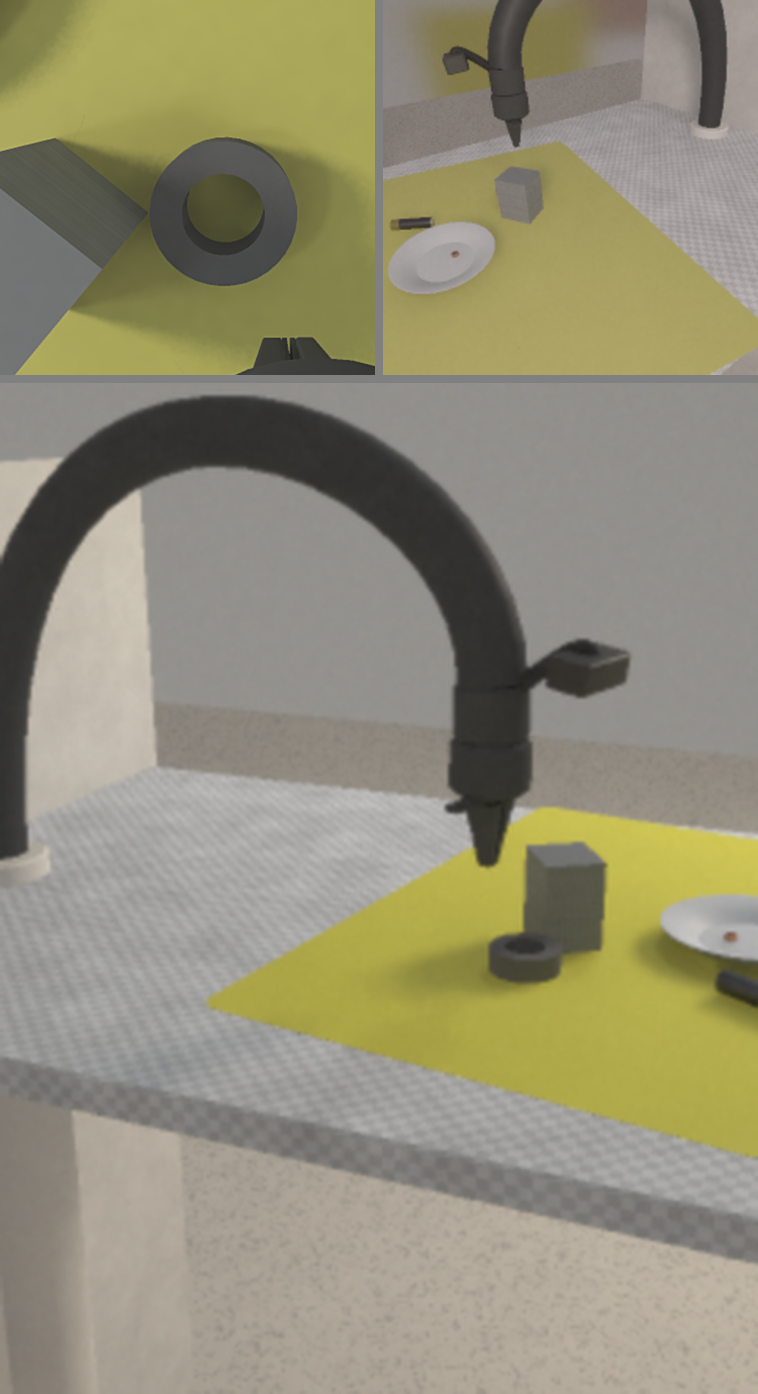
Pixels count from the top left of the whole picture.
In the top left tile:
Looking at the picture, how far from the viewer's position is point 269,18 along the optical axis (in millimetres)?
218

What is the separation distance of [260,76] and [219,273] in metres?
0.080

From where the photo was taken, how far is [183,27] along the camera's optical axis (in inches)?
8.74

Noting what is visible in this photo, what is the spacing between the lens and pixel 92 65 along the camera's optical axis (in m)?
0.228

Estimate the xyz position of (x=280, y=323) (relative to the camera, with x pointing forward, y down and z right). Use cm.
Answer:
(23.9, 5.8, 4.0)

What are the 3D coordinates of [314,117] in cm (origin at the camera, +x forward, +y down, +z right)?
(22.2, -2.8, 5.2)

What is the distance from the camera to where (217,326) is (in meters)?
0.242

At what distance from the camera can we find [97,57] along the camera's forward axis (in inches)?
8.96

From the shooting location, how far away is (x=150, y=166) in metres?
0.233

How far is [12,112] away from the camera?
0.772ft

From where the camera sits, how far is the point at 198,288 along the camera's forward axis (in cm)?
24.0

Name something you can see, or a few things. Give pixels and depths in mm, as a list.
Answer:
- block (9, 259): 166 mm
